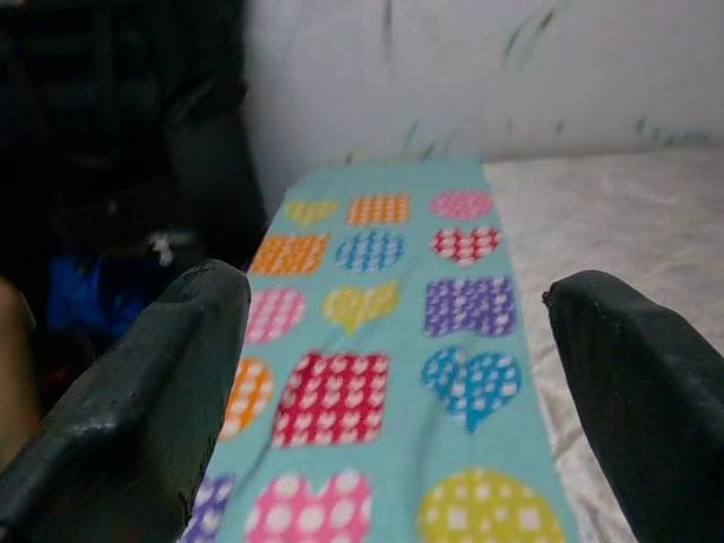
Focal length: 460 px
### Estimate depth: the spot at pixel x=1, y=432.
82.0 cm

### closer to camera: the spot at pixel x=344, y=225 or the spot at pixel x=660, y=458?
The spot at pixel x=660, y=458

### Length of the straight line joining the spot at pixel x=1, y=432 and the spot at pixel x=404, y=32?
115.4 cm

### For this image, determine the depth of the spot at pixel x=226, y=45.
90.9 cm

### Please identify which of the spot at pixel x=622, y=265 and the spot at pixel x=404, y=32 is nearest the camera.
The spot at pixel x=622, y=265

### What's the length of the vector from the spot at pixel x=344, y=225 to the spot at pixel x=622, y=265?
51.2 cm

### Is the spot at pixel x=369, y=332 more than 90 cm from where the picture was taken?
No

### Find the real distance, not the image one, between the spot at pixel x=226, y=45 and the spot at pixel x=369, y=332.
65.0 cm

